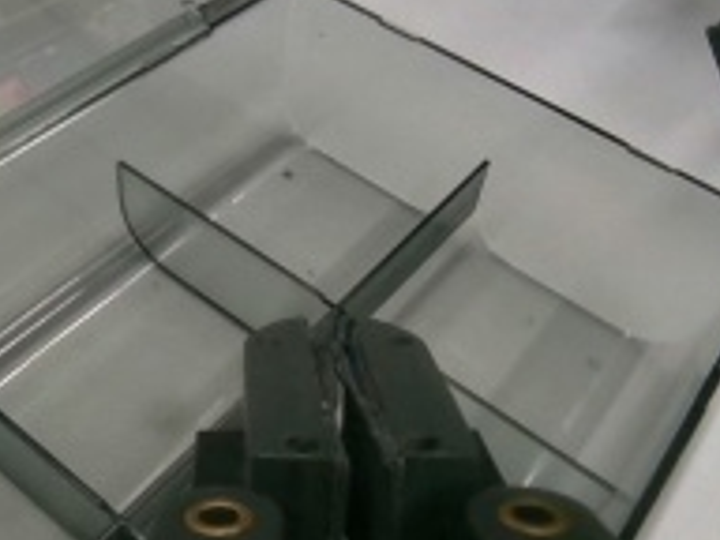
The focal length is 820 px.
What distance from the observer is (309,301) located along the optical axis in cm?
16.1

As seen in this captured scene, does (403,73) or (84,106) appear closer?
(84,106)

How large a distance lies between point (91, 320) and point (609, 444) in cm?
11.6

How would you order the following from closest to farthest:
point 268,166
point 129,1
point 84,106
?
point 84,106
point 268,166
point 129,1

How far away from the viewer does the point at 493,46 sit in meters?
0.277

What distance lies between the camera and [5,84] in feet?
0.726

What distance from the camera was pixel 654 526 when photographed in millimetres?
170

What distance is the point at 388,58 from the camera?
0.639ft

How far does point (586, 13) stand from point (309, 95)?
13.1cm

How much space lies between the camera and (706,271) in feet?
0.595

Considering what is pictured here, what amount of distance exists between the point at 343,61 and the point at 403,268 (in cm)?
5.5

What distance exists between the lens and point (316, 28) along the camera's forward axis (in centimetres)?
20.1

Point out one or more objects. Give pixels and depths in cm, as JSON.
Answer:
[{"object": "divider", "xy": [388, 260], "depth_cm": 17.0}]

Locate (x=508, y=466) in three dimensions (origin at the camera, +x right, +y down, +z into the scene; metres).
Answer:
(0.030, 0.041, 0.170)

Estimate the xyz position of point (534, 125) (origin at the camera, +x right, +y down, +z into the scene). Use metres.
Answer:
(0.036, -0.030, 0.184)

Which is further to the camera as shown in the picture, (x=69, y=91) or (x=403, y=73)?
(x=403, y=73)

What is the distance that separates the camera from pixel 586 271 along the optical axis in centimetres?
20.1

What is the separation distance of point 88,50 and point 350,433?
0.189m
